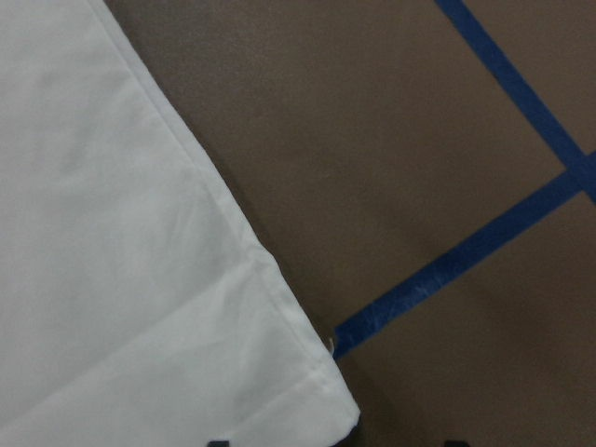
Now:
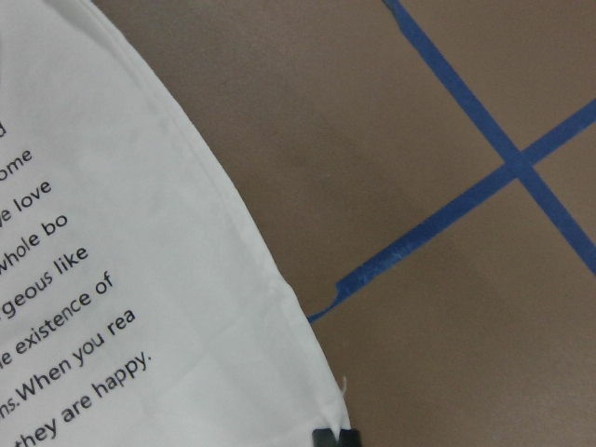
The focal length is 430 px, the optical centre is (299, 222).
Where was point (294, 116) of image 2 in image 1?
[286, 95]
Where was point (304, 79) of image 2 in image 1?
[300, 47]
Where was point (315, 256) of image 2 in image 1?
[307, 287]
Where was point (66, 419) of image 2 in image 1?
out of view
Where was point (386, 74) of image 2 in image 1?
[411, 46]
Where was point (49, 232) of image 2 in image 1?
out of view
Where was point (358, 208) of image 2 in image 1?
[370, 222]
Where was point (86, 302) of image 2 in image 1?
out of view
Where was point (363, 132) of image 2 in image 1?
[379, 120]
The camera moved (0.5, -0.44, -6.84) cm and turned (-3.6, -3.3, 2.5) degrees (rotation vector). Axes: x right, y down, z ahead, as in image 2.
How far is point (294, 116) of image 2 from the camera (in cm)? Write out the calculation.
Match in image 1: (286, 95)
Lens distortion: small
Without the rotation = (286, 95) rotated by (3.6, 3.3, -2.5) degrees = (305, 65)
Shift in y = 65 - 116 = -51 px
Pixels from centre = 65 - 222 = -157 px
Depth = (focal length × move down - pixels from centre × move ahead) / shift = (430 × (-0.44) - (-157) × (-6.84)) / (-51) = (-189.2 - 1073.88) / (-51) = -1263.08 / (-51) = 24.8 cm
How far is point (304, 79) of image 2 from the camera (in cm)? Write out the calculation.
Match in image 1: (300, 47)
Lens distortion: small
Without the rotation = (300, 47) rotated by (3.6, 3.3, -2.5) degrees = (317, 14)
Shift in y = 14 - 79 = -65 px
Pixels from centre = 14 - 222 = -208 px
Depth = (focal length × move down - pixels from centre × move ahead) / shift = (430 × (-0.44) - (-208) × (-6.84)) / (-65) = (-189.2 - 1422.72) / (-65) = -1611.92 / (-65) = 24.8 cm
